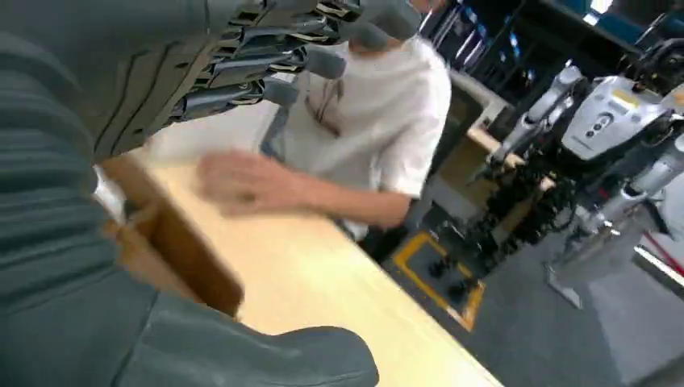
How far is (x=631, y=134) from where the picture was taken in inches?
59.98

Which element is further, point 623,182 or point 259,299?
point 623,182

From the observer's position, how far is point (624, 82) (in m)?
1.56

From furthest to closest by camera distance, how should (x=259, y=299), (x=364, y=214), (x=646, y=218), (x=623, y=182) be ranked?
1. (x=646, y=218)
2. (x=623, y=182)
3. (x=364, y=214)
4. (x=259, y=299)

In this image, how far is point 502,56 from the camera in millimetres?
4304

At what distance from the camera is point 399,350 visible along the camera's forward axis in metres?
0.46

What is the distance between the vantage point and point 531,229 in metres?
1.87

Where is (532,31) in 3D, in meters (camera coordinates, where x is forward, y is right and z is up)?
(4.145, 2.298, 1.958)

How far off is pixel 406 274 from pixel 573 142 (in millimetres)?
1072

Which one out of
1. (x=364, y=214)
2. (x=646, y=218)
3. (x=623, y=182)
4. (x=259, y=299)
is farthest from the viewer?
(x=646, y=218)

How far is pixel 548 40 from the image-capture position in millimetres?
4092

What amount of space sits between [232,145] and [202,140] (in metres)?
0.07

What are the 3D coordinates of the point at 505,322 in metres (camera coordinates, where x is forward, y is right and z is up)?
(2.108, 1.000, -0.766)

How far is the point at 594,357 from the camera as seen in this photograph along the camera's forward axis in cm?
229.2

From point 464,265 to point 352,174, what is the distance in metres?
1.82

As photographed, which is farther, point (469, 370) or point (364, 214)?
point (364, 214)

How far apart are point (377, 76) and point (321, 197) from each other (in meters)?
0.32

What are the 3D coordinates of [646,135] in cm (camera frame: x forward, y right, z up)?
(158.4, 139.7, 27.8)

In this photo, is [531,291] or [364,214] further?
[531,291]

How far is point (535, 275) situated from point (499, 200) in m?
1.34

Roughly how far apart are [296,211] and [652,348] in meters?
3.73

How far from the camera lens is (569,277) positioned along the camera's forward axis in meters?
2.98

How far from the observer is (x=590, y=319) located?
2752mm
